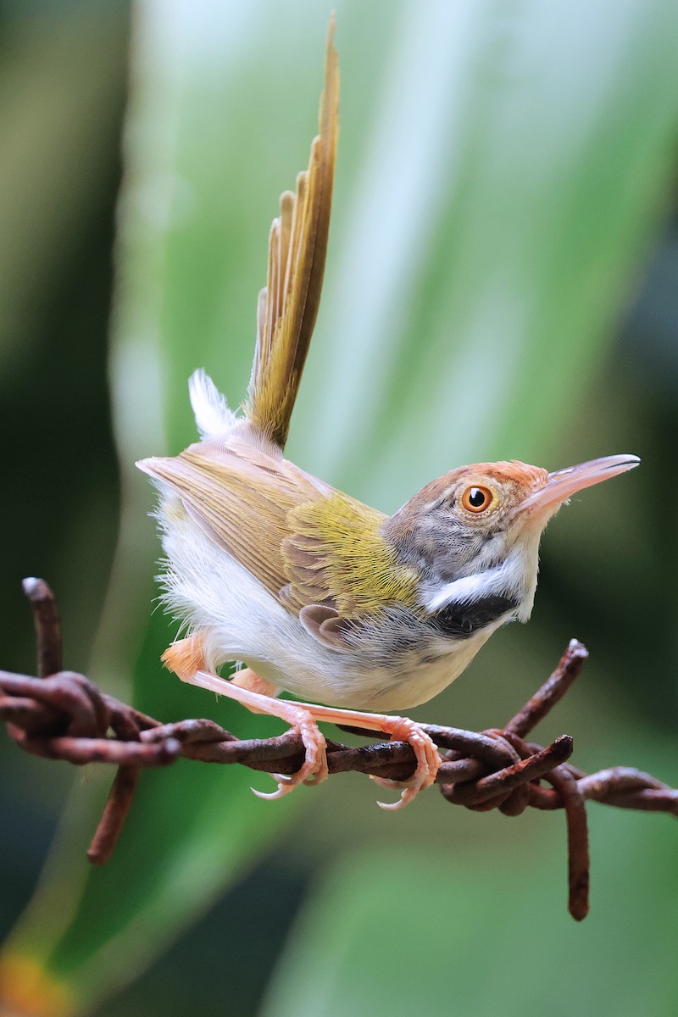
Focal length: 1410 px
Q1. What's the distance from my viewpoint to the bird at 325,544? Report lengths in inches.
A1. 6.4 inches

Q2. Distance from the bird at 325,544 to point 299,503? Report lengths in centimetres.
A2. 0.8 centimetres

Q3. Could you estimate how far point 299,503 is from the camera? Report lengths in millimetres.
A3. 169 millimetres

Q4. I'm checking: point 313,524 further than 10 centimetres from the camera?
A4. yes

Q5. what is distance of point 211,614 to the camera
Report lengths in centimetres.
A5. 16.6 centimetres

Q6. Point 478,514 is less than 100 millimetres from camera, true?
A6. no

